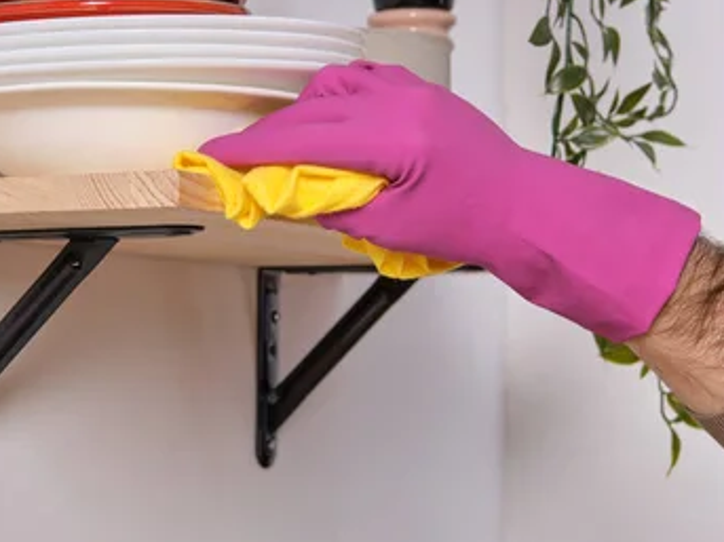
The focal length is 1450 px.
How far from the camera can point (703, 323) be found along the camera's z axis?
2.60 ft

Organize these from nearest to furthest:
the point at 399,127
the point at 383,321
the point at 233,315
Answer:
the point at 399,127 < the point at 233,315 < the point at 383,321

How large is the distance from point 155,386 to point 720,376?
0.48 metres

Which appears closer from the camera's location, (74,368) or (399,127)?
(399,127)

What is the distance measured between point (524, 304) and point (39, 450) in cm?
83

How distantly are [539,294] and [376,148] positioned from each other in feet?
0.42

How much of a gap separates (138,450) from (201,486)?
9 cm

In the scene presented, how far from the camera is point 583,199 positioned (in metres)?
0.73

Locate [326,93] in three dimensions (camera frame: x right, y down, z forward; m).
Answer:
(-0.02, -0.09, 0.72)

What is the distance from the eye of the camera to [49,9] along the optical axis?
2.49 ft

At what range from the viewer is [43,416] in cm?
100

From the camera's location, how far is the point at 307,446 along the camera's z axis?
1.32 m

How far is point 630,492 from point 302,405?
0.50 m

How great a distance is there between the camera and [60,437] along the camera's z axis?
40.0 inches

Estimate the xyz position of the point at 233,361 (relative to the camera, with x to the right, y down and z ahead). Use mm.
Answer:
(-109, 77, 1225)

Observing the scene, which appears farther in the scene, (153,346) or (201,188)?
(153,346)

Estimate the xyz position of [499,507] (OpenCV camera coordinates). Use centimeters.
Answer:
(16, 28, 172)

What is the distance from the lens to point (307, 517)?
1319 mm

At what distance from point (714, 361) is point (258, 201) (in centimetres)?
28

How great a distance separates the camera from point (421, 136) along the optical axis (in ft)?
2.26

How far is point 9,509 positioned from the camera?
0.97m

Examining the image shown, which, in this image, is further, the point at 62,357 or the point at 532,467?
the point at 532,467

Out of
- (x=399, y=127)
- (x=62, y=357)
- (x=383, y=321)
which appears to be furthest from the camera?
(x=383, y=321)
